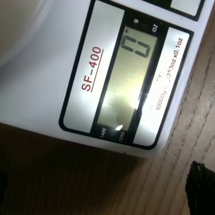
### How far to the left or right of where the gripper is pointing is the lit display located at [135, 89] (millimeters)? A rough figure will do. Write numbers in words.
Right twenty-one millimetres.

### how far forward along the tool axis is the lit display located at [135, 89] relative to the finger tips
Give it in millimeters. A rough figure will do. Write numbers in words.
Twenty-six millimetres.

### Vertical offset of the lit display located at [135, 89] w.r.t. gripper axis, gripper frame. Give it in millimeters. A rough figure will do. Write numbers in words.
Up thirty-five millimetres.

